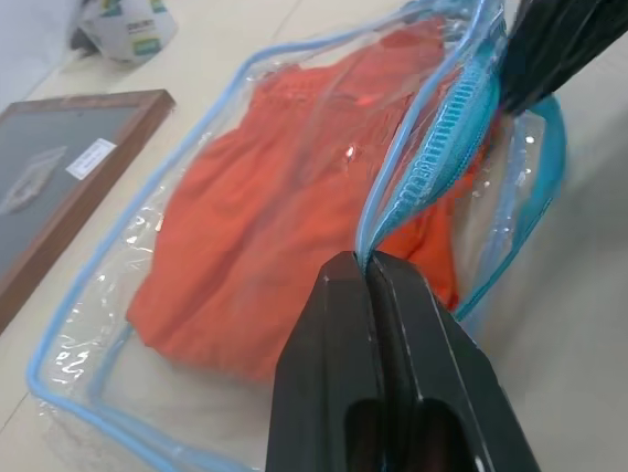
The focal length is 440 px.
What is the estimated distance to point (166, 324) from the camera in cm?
20.9

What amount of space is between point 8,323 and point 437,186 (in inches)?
13.08

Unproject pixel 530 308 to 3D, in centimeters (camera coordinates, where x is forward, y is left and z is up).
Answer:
(16.1, -8.0, -2.7)

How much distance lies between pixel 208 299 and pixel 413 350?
0.500 ft

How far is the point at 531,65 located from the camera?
0.112 meters

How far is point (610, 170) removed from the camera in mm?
181

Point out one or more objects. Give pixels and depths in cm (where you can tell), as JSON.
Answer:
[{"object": "cloth", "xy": [269, 222]}, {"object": "blue zipper edging", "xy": [446, 144], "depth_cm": 10.0}]

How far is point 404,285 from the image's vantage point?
74 mm

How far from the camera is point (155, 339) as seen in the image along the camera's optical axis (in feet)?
0.696

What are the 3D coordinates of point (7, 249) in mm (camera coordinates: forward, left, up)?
(343, 245, -11)

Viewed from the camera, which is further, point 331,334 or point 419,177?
point 419,177

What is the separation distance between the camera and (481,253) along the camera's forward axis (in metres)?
0.164

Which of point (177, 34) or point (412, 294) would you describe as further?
point (177, 34)

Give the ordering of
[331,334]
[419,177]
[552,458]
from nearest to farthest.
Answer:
1. [331,334]
2. [419,177]
3. [552,458]

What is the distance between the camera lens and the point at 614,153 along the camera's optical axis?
185mm

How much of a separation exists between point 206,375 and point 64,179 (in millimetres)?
270

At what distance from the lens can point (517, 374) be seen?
15.0cm

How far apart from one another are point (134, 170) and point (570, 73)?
12.88 inches
